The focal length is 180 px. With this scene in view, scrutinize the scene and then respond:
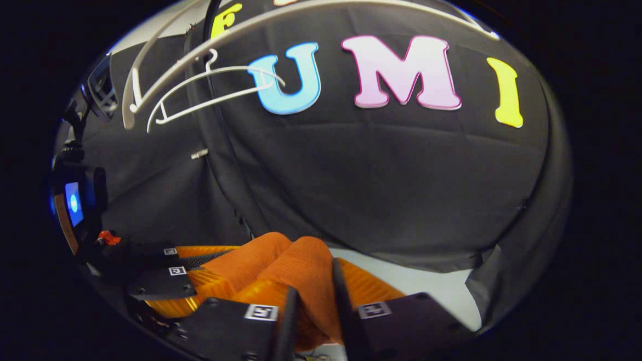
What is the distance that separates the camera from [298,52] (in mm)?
457

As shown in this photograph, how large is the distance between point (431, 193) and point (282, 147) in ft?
2.092

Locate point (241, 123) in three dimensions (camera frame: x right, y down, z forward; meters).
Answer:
(-0.371, -0.307, 0.726)

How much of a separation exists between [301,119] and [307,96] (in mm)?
105

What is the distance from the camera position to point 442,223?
59.6cm

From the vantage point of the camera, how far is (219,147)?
0.787 metres

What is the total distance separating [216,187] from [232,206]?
0.186 meters

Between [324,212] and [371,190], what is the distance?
0.891 ft

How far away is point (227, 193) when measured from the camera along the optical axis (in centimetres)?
94.7

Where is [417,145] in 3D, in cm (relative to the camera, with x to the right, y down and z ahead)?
(32.1, -13.1, 50.8)

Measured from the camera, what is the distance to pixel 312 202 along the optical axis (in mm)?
823

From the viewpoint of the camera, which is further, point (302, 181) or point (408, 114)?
point (302, 181)

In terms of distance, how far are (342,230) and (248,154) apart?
65.5 centimetres

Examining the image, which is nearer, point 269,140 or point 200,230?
point 269,140

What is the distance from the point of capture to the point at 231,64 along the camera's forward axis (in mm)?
531

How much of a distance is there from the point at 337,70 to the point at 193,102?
75.1 cm

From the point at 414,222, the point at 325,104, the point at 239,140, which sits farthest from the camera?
the point at 239,140

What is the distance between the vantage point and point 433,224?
24.29 inches

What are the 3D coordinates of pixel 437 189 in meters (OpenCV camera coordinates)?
(0.437, 0.038, 0.549)

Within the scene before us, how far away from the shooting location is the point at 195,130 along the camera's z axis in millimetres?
739

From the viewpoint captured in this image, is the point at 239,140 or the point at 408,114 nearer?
the point at 408,114

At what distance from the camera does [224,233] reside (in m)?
1.079

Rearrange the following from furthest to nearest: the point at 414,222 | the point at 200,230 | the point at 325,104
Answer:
the point at 200,230 → the point at 414,222 → the point at 325,104
